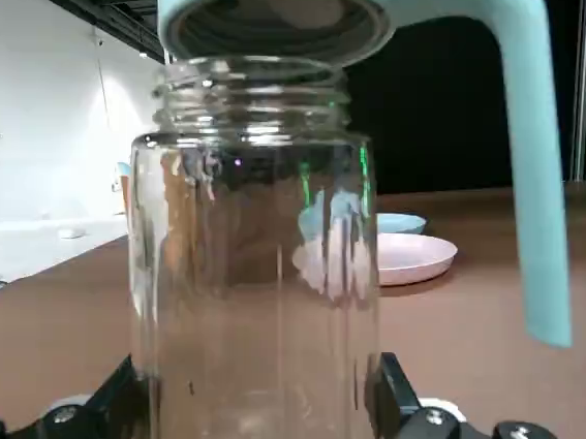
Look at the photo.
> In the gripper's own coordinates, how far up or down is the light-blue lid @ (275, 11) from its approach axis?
up: 109 mm
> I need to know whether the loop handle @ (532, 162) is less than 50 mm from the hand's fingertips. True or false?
false
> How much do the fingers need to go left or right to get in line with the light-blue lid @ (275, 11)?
right: 7 mm
